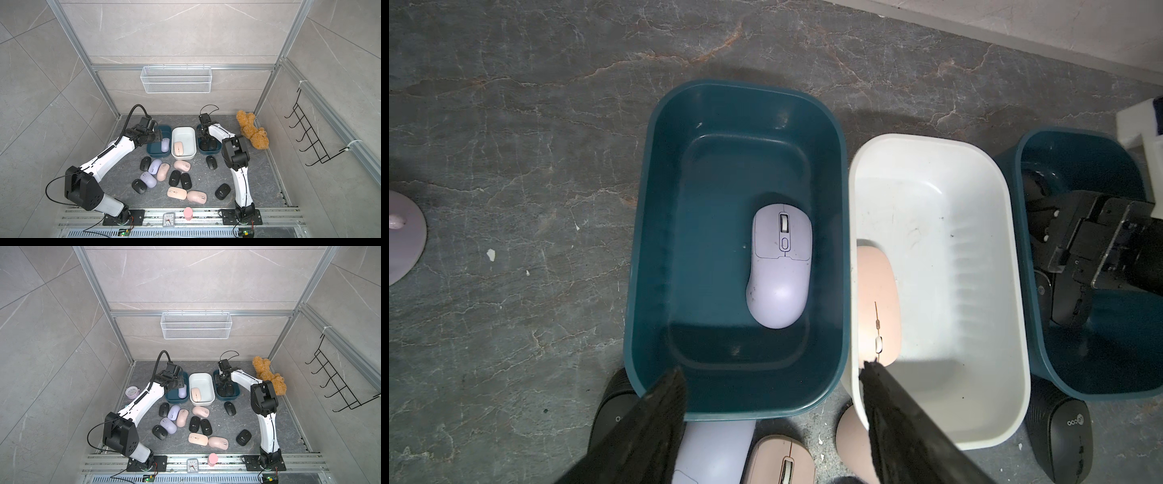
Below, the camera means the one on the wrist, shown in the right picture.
**Does the lavender mouse at (780,269) have a width larger than 0.9 inches? Return a boolean.**
True

**Camera distance of the lavender mouse at (780,269), in inches? No need to be exact.**
9

**Please tell me the depth of the pink mouse at (877,293) as seen from the camera. [inches] No need to be exact.**
10

